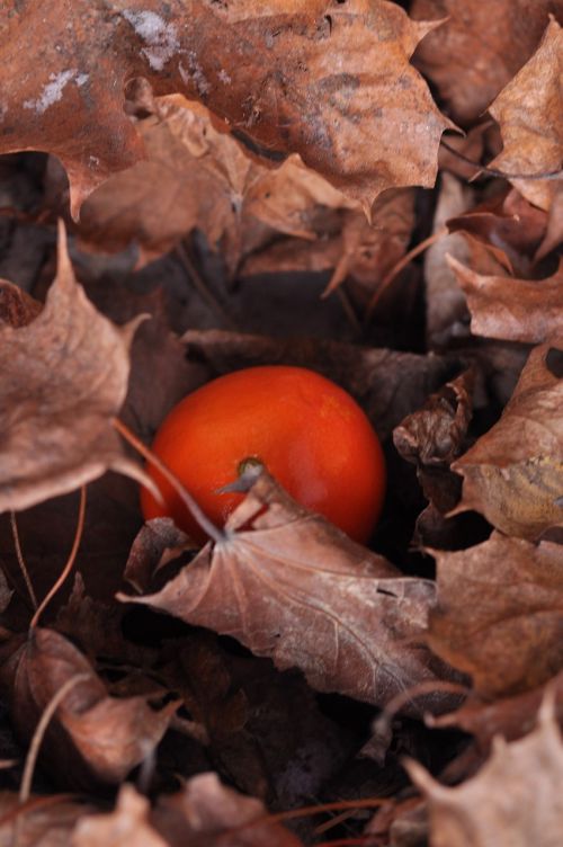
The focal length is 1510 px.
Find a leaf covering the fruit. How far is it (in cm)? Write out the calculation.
Pixel: (306, 599)
Edge pixels: (203, 550), (441, 669)
Apparent size = sqrt((441 - 203)^2 + (669 - 550)^2) = 266 px
Physical size: about 6.7 cm
Distance from the camera = focal length * physical size / apparent size = 1510 * 6.7 / 266 = 38.0 cm
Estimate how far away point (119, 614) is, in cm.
40.9
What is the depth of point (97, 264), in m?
0.492
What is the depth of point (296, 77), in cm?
42.2
